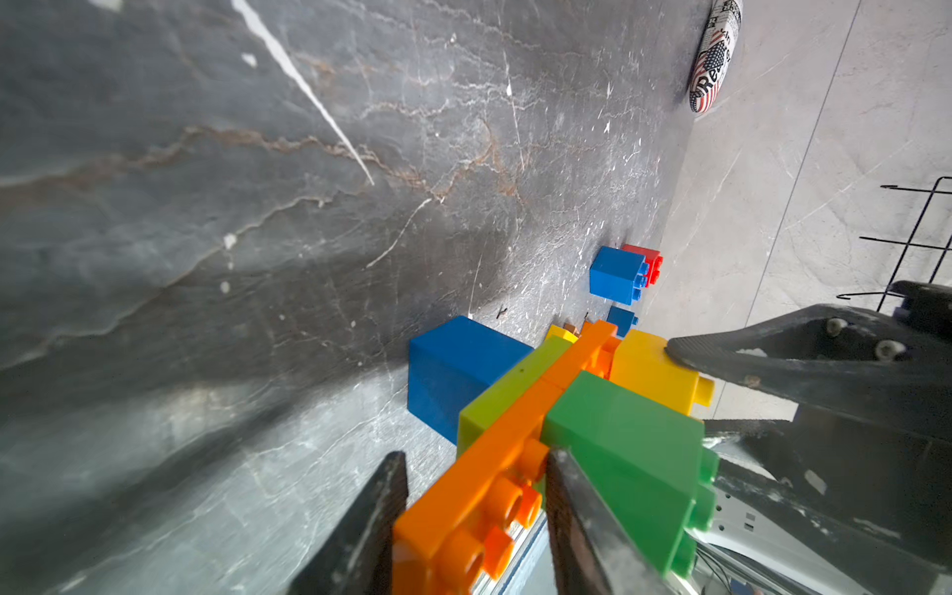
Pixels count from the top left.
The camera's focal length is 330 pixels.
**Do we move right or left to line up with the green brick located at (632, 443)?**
right

